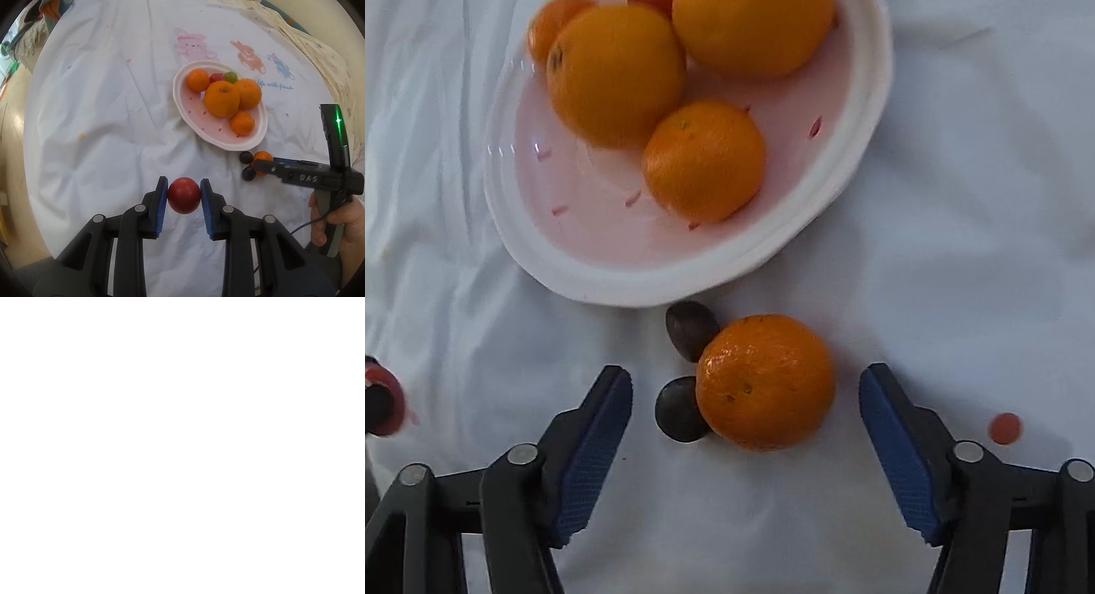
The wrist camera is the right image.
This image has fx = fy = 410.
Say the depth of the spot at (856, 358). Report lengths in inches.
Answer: 4.9 inches
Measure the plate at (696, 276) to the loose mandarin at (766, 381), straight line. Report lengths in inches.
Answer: 1.7 inches
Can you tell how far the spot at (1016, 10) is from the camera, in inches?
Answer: 3.8 inches
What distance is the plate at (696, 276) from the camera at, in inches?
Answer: 5.3 inches
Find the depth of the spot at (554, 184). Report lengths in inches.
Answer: 7.3 inches
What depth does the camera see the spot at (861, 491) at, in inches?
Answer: 4.7 inches
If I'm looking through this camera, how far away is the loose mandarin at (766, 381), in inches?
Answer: 4.5 inches
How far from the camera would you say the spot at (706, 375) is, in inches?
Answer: 4.9 inches
